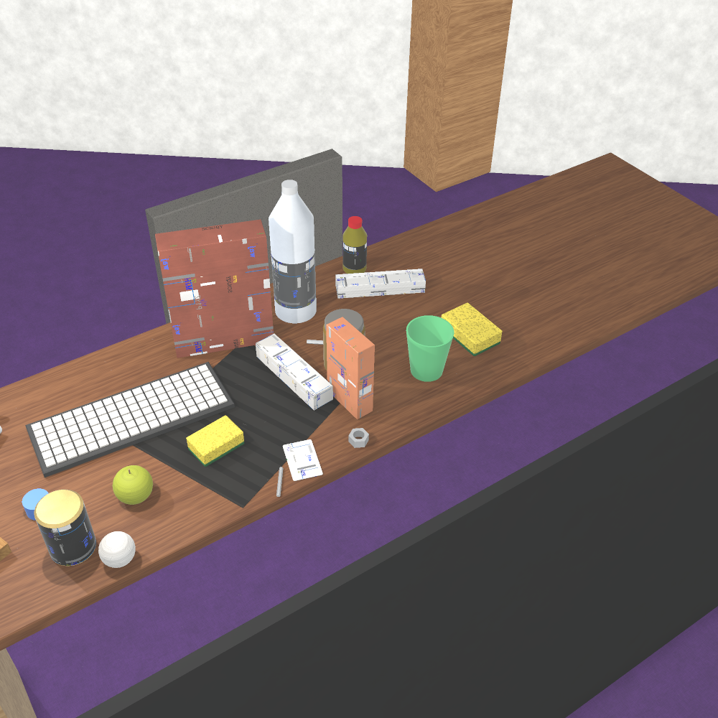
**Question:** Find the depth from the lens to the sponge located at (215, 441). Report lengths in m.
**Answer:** 1.55

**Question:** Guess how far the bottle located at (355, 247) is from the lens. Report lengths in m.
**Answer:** 1.90

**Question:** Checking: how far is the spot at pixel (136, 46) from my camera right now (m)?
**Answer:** 3.76

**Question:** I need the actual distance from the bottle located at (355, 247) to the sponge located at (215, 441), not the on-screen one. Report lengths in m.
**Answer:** 0.58

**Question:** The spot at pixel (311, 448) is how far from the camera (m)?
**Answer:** 1.58

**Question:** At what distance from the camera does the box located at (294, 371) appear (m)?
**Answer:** 1.67

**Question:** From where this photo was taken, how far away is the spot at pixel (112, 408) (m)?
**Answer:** 1.62

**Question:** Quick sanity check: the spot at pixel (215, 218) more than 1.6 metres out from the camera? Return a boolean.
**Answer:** True

